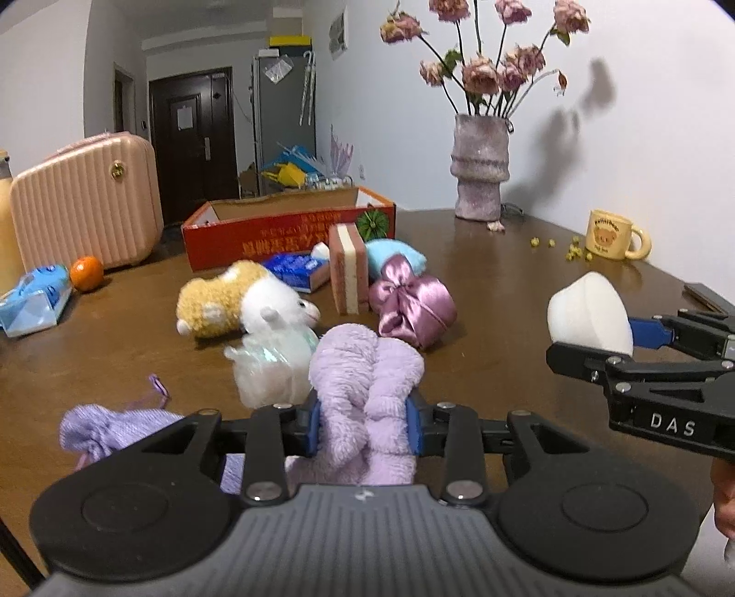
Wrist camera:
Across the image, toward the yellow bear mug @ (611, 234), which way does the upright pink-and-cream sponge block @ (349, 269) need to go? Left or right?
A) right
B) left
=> A)
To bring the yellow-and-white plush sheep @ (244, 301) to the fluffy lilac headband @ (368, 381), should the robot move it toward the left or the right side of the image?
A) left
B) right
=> B)
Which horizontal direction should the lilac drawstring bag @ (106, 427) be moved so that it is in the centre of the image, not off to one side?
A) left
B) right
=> B)
